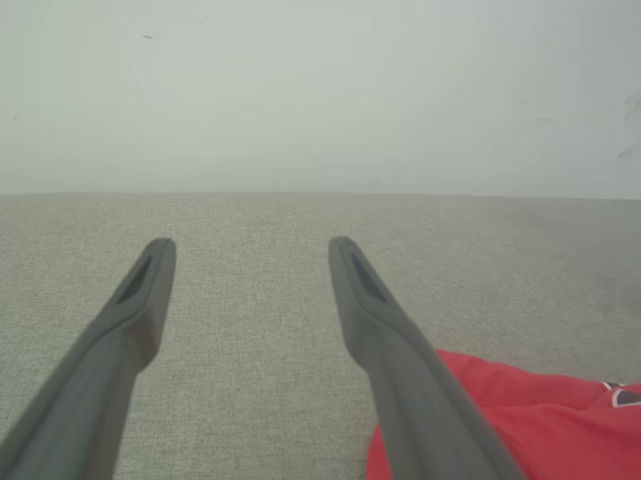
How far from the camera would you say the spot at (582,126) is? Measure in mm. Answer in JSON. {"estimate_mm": 713}
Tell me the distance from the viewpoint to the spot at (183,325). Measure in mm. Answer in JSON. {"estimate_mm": 269}
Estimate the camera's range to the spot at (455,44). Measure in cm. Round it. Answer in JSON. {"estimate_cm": 59}
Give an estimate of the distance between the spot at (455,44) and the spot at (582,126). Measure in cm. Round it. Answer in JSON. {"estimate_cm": 29}
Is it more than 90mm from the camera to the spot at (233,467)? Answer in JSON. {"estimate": true}
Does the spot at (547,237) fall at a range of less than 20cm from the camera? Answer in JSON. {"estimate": false}
